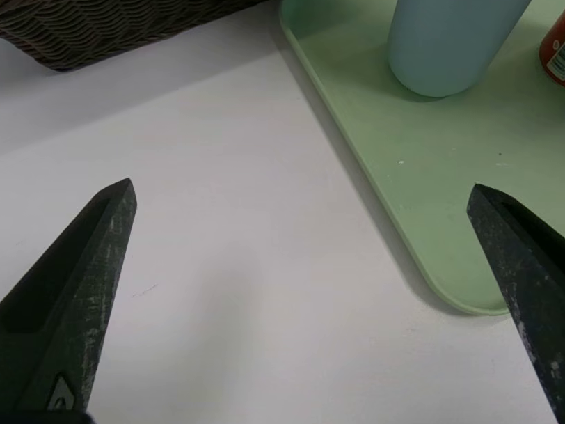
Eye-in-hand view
(1) What's the z-distance of the spot at 295,124 from the camera?
Solution: 302 millimeters
(2) What's the 3D distance the spot at 166,221 to the spot at 295,124?
Solution: 106 millimeters
(3) Tell me the depth offset from the spot at 98,255 to the spot at 169,372.
Solution: 149 millimeters
